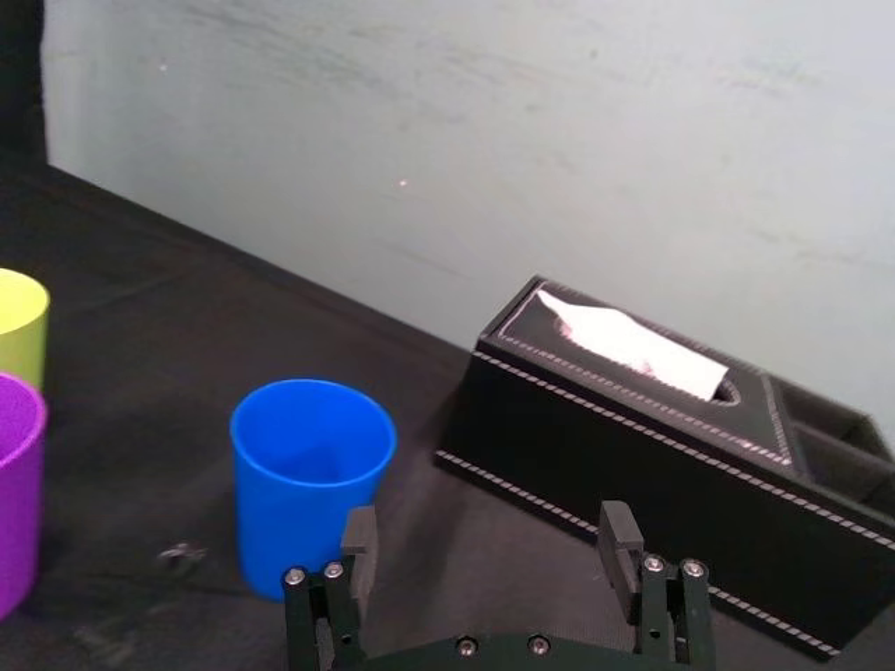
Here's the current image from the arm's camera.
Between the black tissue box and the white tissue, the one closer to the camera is the black tissue box.
